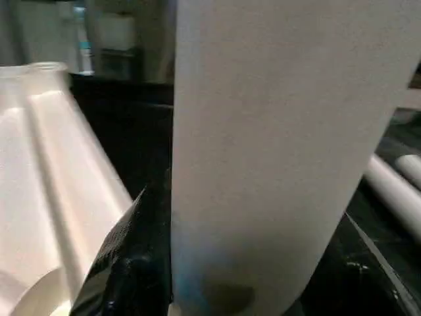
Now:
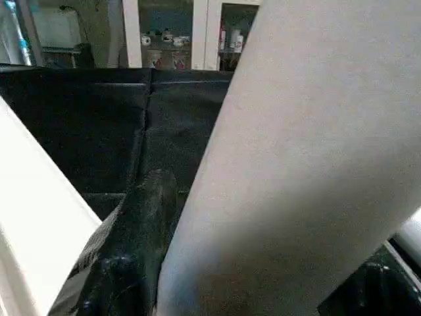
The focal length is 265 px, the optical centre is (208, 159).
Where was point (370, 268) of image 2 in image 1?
on the gripper
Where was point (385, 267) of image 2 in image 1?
on the gripper
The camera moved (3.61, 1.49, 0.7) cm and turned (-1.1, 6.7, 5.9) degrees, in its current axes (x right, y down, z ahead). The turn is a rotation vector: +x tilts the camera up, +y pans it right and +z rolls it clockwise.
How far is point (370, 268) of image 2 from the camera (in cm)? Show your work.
Same point in image 1: it moves with the camera, so can't triangulate
Depth by eye ≈ 6.2 cm
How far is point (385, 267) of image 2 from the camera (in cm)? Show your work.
Same point in image 1: it moves with the camera, so can't triangulate
Depth by eye ≈ 6.0 cm
